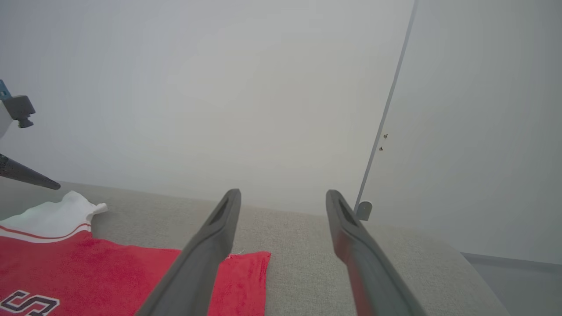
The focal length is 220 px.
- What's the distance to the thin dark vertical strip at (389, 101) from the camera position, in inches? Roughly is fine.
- 20 in
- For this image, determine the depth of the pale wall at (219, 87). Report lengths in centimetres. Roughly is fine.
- 52 cm
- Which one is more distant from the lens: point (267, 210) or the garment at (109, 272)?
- point (267, 210)
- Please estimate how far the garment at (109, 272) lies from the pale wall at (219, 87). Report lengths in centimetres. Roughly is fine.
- 42 cm
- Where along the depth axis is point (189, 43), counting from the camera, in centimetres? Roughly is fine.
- 48 cm
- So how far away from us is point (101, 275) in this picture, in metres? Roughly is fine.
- 0.25 m
